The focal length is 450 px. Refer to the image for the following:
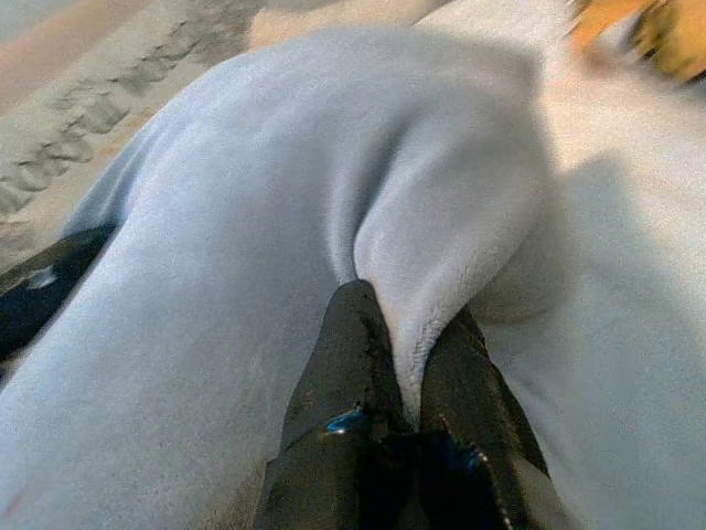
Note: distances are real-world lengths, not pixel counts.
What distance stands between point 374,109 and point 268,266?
0.048 metres

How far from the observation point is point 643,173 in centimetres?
31.3

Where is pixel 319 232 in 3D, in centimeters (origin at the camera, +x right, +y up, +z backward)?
(-0.8, 0.7, -10.7)

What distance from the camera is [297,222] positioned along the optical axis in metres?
0.109

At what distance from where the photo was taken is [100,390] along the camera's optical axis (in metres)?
0.086

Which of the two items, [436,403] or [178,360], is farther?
[178,360]

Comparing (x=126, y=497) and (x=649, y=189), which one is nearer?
(x=126, y=497)

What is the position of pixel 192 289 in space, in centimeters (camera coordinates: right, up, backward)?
(-3.6, -0.6, -10.2)

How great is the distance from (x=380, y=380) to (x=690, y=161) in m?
0.330

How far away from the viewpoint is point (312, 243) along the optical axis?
0.107m

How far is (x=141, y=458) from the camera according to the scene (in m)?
0.077

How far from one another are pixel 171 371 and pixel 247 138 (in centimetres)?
7.0

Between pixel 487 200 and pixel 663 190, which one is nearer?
pixel 487 200

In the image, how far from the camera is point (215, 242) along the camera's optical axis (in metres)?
0.109

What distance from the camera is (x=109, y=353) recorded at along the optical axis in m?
0.092

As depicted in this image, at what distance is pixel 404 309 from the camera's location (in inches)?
2.93

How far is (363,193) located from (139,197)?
7.9 centimetres

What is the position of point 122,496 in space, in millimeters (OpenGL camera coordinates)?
(-37, -37, -73)

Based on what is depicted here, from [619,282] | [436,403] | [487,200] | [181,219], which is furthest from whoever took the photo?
[619,282]

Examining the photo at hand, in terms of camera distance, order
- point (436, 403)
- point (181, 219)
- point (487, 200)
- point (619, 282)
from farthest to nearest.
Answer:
point (619, 282) > point (181, 219) > point (487, 200) > point (436, 403)

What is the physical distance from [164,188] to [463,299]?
3.71 inches

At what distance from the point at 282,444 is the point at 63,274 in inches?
5.01

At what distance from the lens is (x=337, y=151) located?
112mm
